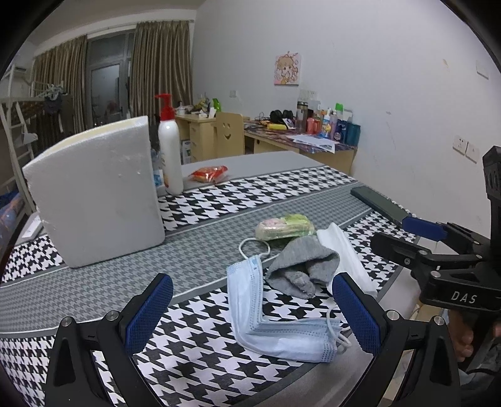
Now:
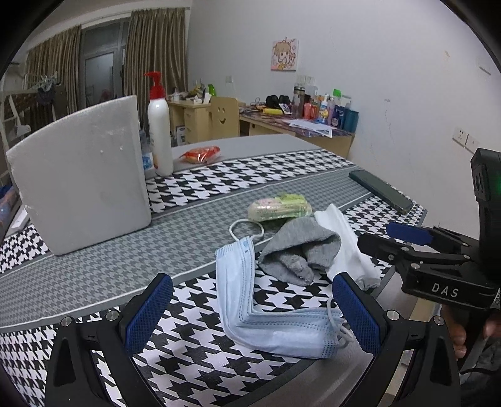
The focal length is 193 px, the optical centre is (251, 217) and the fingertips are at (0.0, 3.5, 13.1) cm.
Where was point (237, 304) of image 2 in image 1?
[248, 315]
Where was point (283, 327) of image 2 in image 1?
[287, 335]
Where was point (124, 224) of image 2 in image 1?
[139, 240]
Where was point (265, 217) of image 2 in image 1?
[271, 237]
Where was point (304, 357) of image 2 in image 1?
[306, 361]
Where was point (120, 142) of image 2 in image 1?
[138, 167]
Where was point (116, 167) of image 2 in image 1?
[133, 189]
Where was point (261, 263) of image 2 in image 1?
[268, 279]
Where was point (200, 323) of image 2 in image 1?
[214, 332]
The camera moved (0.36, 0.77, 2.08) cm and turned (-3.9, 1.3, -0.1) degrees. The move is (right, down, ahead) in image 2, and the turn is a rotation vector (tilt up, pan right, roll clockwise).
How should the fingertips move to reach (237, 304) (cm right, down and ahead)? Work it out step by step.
Match in image 1: (248, 315)
Lens distortion: small
With the camera's turn undone = (248, 315) rotated by (3.9, -1.3, 0.1) degrees = (244, 299)
Disparity in x = 244 - 237 = 7 px, too small to triangulate
Estimated depth ≈ 12.8 cm
Right of the camera ≈ -1.0 cm
Down from the camera ≈ 6.2 cm
Offset = (right, down, depth) - fingertips = (-1.0, 6.2, 12.8) - (0.0, 3.5, 13.1) = (-1.0, 2.7, -0.3) cm
Would closing now pinch that exact spot? no
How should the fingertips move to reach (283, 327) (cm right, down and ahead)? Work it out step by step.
Match in image 1: (287, 335)
Lens distortion: too large to triangulate
Estimated depth ≈ 12.2 cm
Right of the camera ≈ 2.3 cm
Down from the camera ≈ 7.9 cm
Offset = (right, down, depth) - fingertips = (2.3, 7.9, 12.2) - (0.0, 3.5, 13.1) = (2.3, 4.4, -0.9) cm
Would closing now pinch that exact spot? no
